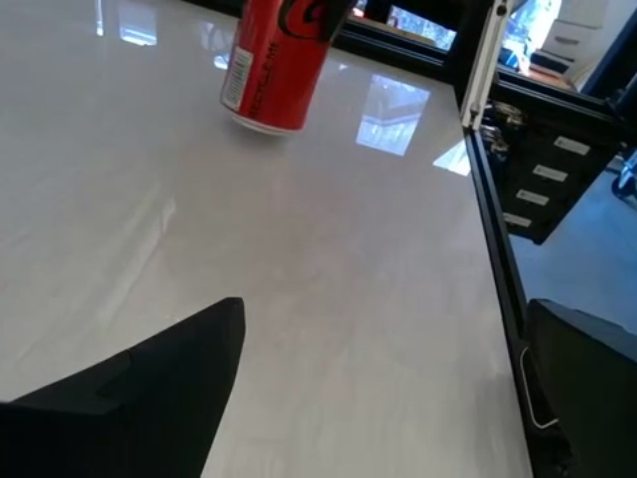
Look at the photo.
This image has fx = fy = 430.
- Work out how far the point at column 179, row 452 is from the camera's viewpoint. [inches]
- 3.0 inches
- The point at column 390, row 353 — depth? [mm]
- 219 millimeters
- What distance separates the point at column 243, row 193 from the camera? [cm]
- 28.3 centimeters
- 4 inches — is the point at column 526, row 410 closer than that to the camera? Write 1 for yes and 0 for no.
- 0
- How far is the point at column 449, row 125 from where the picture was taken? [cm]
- 43.7 centimeters
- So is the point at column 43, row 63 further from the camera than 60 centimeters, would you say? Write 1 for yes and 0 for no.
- 0
